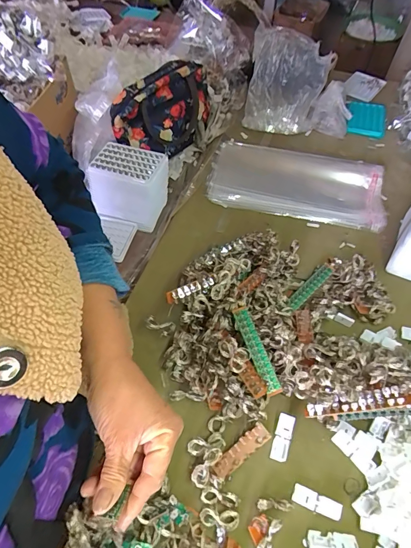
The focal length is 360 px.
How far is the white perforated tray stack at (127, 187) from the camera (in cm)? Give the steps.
Endpoints: (138, 148), (138, 230)
True size ≈ 16.0 cm
Size in pixels = 230 − 148 = 82 px
Distance = focal length × true size ÷ size in pixels = 360 × 16.0 ÷ 82 = 70.2 cm
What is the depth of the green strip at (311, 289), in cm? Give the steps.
Endpoints: (289, 307), (330, 266)
True size ≈ 9.5 cm
Size in pixels = √((330 − 289)² + (307 − 266)²) = 58 px
Distance = focal length × true size ÷ size in pixels = 360 × 9.5 ÷ 58 = 59.0 cm
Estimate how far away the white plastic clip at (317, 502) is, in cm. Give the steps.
Endpoints: (293, 491), (341, 514)
True size ≈ 6.3 cm
Size in pixels = √((341 − 293)² + (514 − 491)²) = 53 px
Distance = focal length × true size ÷ size in pixels = 360 × 6.3 ÷ 53 = 42.8 cm
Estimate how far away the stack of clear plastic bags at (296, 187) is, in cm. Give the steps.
Endpoints: (211, 172), (383, 199)
True size ≈ 35.1 cm
Size in pixels = √((383 − 211)² + (199 − 172)²) = 174 px
Distance = focal length × true size ÷ size in pixels = 360 × 35.1 ÷ 174 = 72.6 cm
